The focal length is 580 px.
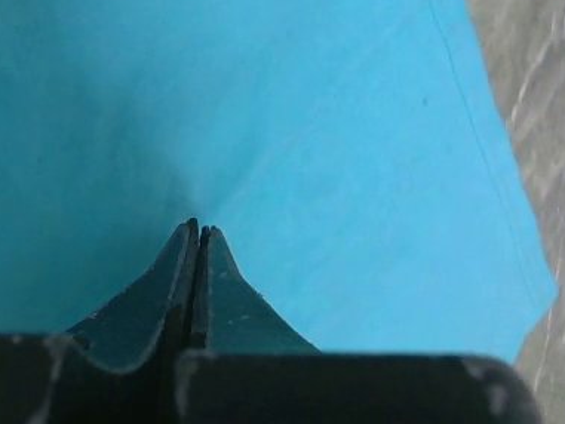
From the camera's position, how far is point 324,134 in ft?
0.635

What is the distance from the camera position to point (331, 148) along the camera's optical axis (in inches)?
7.79

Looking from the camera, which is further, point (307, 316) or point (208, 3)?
point (307, 316)

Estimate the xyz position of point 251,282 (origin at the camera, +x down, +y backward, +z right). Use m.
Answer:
(0.022, -0.186, -0.010)

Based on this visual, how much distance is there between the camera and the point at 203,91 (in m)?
0.155

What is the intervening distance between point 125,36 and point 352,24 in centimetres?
8.5

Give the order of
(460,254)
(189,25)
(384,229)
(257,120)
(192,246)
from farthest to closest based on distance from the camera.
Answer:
(460,254), (384,229), (257,120), (189,25), (192,246)

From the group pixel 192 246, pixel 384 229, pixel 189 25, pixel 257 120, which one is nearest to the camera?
pixel 192 246

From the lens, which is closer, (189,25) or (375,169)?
(189,25)

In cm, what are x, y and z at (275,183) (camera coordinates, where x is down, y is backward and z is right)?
(-0.9, -18.3, -0.3)

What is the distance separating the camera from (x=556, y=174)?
344mm

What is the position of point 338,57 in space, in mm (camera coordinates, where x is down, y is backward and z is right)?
(-51, -190, 18)

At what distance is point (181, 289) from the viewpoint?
0.100 m

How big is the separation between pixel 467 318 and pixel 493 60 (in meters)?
0.125

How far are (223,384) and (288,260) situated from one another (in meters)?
0.163

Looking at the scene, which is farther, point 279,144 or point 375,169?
point 375,169

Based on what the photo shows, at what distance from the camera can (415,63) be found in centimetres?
22.1

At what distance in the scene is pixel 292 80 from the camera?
0.177 metres

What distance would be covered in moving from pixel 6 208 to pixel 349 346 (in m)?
0.148

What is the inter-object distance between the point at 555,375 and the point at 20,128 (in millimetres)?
405

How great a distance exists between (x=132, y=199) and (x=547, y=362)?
0.346 metres

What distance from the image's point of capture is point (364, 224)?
22.1 centimetres

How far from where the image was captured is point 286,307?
201 mm
